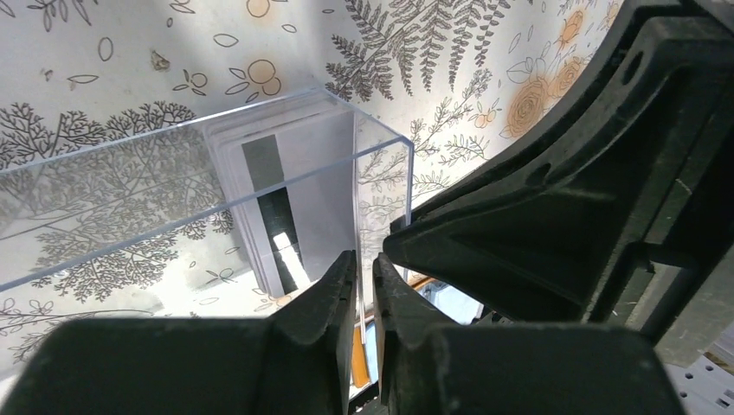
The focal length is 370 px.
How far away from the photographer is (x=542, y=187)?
102 mm

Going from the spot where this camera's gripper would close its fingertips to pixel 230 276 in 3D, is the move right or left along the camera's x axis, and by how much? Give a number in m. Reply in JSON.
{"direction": "left", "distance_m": 0.072}

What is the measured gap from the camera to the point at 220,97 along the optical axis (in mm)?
147

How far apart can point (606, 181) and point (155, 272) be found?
0.182m

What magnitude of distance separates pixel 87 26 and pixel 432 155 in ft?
0.584

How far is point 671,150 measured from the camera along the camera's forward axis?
78mm

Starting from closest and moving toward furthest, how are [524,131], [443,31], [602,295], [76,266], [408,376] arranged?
1. [408,376]
2. [602,295]
3. [76,266]
4. [443,31]
5. [524,131]

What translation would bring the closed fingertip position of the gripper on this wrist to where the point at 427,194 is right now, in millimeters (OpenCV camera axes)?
(42, -30, 107)

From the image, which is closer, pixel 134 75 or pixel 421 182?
pixel 134 75

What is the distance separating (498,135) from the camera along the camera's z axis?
0.265 metres

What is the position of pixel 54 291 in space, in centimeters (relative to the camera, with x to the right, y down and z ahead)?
(-13.0, 3.3, 15.2)

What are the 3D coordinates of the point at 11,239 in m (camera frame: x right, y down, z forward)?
(-0.129, 0.010, 0.133)

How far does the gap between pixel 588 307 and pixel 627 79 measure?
0.067m

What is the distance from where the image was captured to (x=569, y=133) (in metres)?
0.102

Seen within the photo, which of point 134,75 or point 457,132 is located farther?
point 457,132

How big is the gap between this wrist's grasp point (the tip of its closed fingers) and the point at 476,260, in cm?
4.4

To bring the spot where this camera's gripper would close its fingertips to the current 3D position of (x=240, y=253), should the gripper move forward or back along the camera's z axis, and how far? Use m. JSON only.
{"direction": "forward", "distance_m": 0.045}

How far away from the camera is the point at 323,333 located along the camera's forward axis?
0.225ft

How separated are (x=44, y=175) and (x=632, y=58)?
0.179 m

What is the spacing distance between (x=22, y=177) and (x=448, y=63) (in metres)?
0.192

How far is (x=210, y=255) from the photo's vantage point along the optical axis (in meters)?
0.185

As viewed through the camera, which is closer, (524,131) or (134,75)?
(134,75)

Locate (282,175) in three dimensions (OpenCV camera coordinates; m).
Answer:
(-0.034, -0.014, 0.148)

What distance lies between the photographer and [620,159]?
9.0 centimetres

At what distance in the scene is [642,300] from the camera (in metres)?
0.100

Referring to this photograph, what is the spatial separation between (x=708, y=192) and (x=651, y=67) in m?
0.034

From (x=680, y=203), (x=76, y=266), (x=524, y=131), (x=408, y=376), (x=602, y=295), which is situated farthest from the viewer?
(x=524, y=131)
